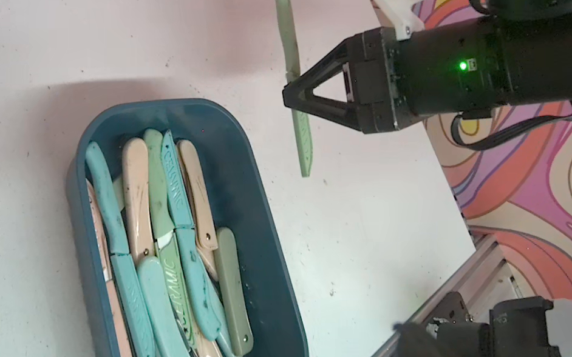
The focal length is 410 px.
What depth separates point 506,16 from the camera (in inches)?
9.53

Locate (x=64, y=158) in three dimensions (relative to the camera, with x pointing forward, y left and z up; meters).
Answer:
(0.300, 0.178, 0.013)

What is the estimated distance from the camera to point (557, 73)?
0.26 metres

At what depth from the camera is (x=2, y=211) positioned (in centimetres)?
25.9

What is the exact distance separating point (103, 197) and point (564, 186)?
27.80 inches

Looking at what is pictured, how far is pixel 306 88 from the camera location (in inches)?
13.72

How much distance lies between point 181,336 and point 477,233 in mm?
648

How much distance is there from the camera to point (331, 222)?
1.717 feet

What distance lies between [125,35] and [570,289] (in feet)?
2.53

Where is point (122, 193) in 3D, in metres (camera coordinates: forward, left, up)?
(0.322, 0.135, -0.012)

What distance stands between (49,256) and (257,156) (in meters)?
0.24

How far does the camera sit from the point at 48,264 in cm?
27.8

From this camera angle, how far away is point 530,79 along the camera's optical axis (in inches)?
10.61

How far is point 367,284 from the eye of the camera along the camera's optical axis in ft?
1.78

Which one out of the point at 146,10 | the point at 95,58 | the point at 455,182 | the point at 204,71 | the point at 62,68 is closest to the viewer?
the point at 62,68

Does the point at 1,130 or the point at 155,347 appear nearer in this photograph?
the point at 1,130

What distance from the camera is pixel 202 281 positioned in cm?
34.7

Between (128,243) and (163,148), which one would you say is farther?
(163,148)

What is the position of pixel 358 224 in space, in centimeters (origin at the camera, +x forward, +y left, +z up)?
(56.1, -8.3, -5.0)

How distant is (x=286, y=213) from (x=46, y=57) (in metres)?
0.29

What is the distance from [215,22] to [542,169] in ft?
1.88

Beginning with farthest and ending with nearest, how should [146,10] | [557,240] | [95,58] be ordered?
[557,240] > [146,10] > [95,58]

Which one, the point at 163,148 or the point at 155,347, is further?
the point at 163,148
